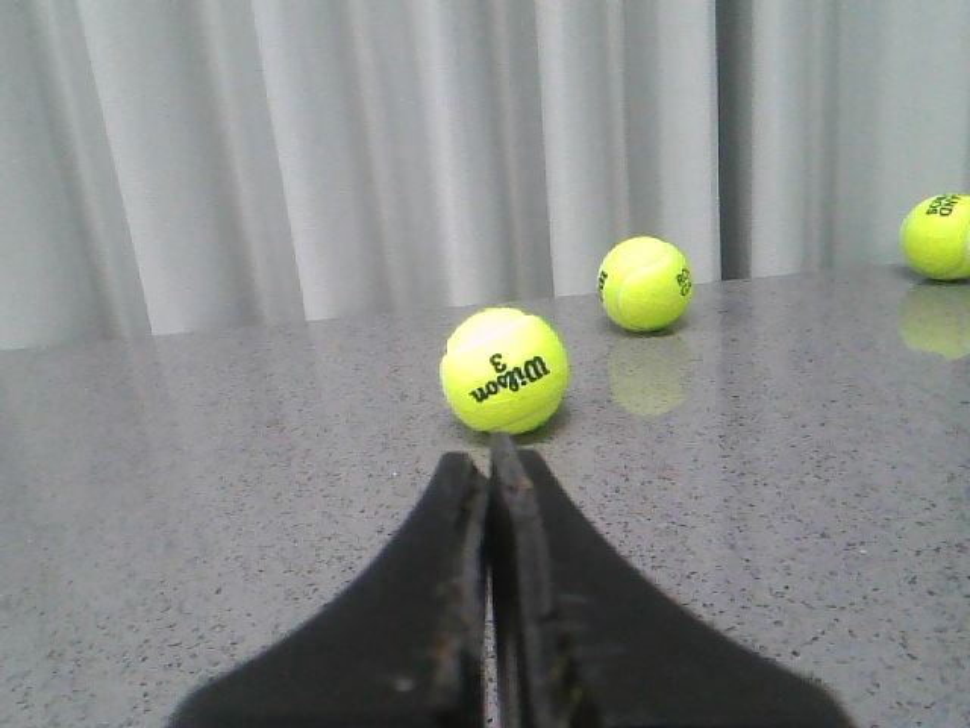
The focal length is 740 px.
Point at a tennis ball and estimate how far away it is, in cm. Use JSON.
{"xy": [503, 363], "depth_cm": 37.0}
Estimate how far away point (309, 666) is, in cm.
6.1
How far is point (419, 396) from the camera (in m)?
0.470
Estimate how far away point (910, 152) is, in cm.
63.6
